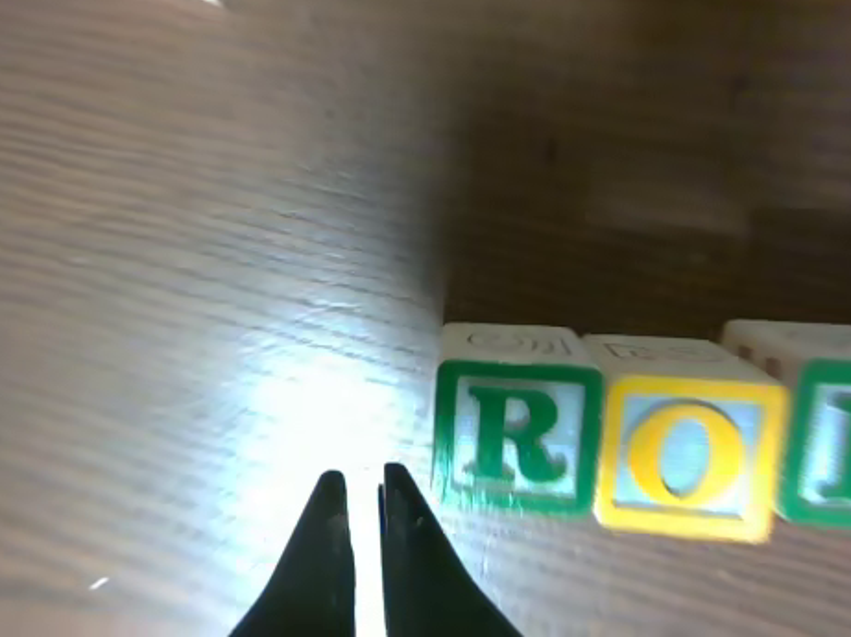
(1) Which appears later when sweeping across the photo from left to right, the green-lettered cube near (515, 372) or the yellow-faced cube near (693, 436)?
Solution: the yellow-faced cube
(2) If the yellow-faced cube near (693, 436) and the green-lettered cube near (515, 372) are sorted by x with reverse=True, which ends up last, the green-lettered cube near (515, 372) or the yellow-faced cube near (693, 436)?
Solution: the green-lettered cube
